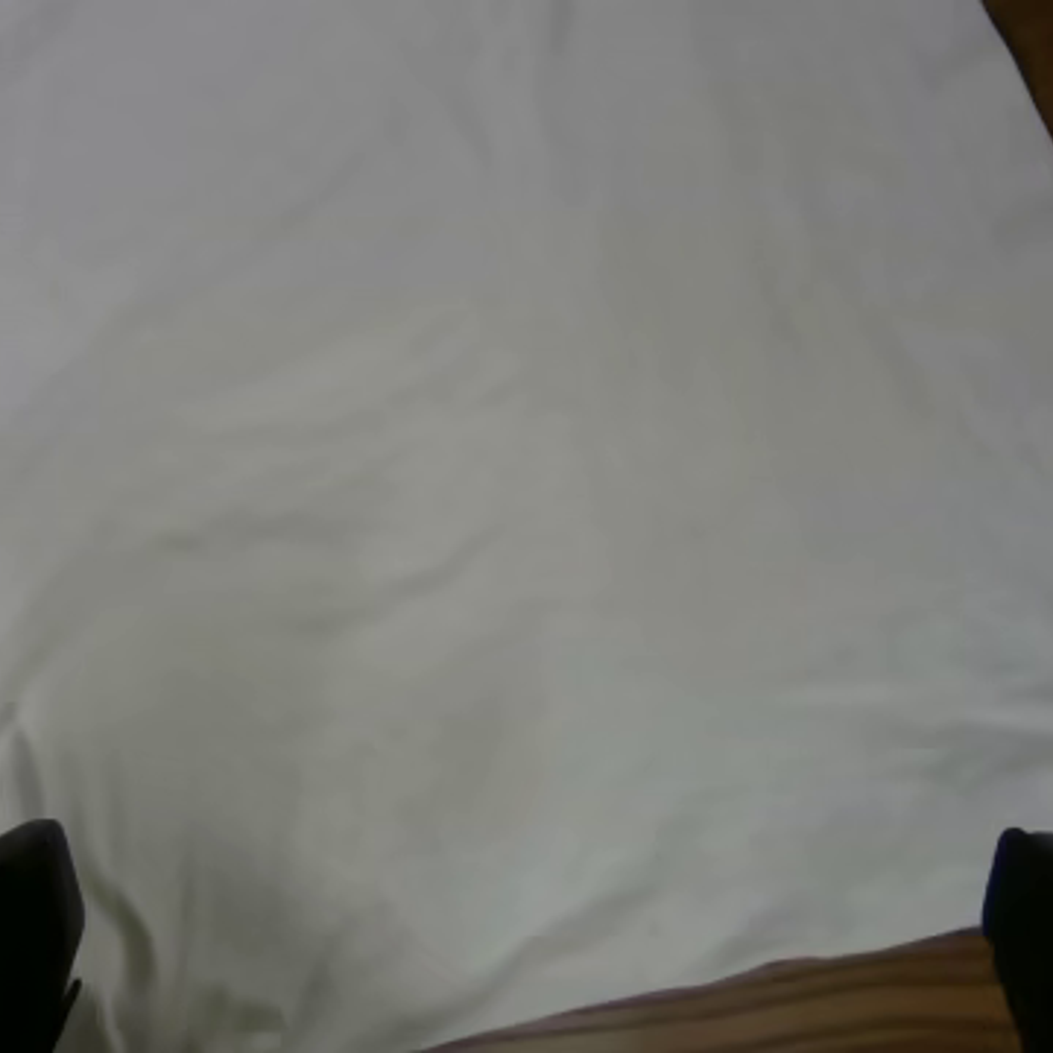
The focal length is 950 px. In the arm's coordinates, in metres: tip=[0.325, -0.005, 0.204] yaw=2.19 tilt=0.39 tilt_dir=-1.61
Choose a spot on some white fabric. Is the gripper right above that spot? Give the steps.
White fabric: at (416, 463)
Going straight down, the gripper lands at: (772, 511)
Offset right in the picture ≈ -0.125 m
Offset up in the picture ≈ 0.009 m
Picture right, in the arm's axes = (cos(yaw), sin(yaw)) = (cos(2.19), sin(2.19)) = (-0.580, 0.814)
Picture up, in the arm's axes = (-sin(yaw), cos(yaw)) = (-0.814, -0.580)
Move = offset right × picture right + offset up × picture up = -0.125 × (-0.580, 0.814) + 0.009 × (-0.814, -0.580) = (0.065, -0.107) m
Goal = tip + move = (0.325, -0.005) + (0.065, -0.107) = (0.390, -0.112) m
Distance to move = √(0.065² + (-0.107)²) = 0.125 m
Lined up (within 0.02 m)? 0.125 ≥ 0.02, so no
